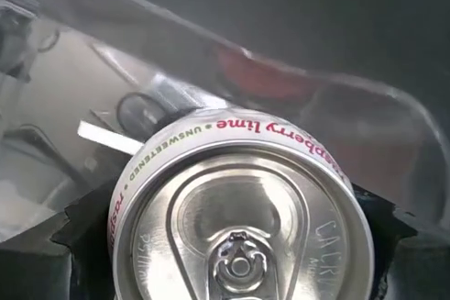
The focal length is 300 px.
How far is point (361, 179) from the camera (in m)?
0.184
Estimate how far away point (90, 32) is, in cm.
18.5
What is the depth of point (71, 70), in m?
0.184
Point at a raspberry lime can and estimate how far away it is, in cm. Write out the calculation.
Location: (241, 217)
Opposite edges: (110, 204), (358, 204)
Span in pixels = 358 - 110 = 248 px
Physical span ~ 5.6 cm
Depth = focal length * physical span / span in pixels = 300 * 5.6 / 248 = 6.8 cm
